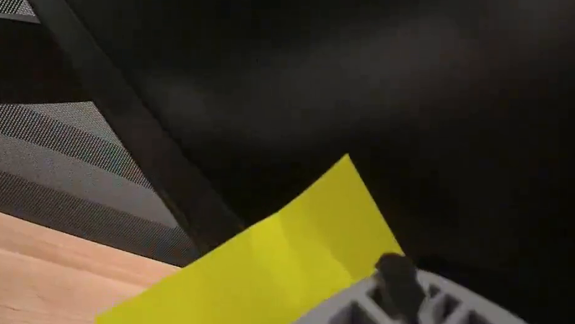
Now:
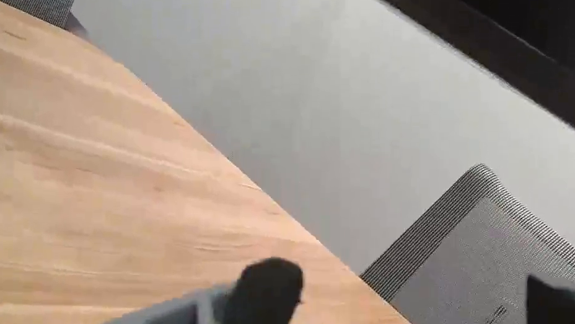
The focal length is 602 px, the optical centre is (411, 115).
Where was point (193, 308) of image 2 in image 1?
on the gripper
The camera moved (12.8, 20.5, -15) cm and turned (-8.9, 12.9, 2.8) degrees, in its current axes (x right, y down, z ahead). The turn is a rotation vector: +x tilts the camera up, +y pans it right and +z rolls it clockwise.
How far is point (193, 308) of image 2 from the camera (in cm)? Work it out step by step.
Match in image 1: it moves with the camera, so can't triangulate
Depth ≈ 9.4 cm
